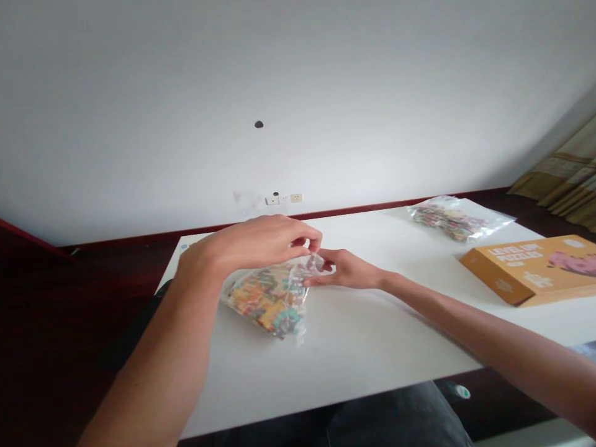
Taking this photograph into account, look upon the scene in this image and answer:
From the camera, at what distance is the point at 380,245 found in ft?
1.642

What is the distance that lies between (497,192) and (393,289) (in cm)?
239.0

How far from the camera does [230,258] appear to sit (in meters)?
0.175

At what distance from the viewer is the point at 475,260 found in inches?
14.71

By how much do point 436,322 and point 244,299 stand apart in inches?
12.02

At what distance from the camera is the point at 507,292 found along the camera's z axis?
326 mm

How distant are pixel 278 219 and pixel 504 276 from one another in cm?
40.9

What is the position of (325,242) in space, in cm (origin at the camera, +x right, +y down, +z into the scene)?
(7.8, 7.2, 54.0)

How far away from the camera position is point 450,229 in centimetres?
48.2

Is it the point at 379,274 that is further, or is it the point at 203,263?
the point at 379,274

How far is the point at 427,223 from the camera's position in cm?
51.7

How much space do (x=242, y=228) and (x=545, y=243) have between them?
576 millimetres

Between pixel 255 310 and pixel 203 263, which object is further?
pixel 255 310

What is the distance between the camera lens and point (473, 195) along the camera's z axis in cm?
191.5

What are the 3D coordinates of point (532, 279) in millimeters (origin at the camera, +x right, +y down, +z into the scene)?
(383, 122, 309)

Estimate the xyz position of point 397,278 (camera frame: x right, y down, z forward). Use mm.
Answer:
(158, 115, 303)

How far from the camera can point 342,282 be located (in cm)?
30.8

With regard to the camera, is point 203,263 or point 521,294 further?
point 521,294

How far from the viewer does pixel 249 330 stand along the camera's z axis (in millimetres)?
318

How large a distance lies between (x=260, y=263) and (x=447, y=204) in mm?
629

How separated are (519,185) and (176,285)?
254.3 centimetres
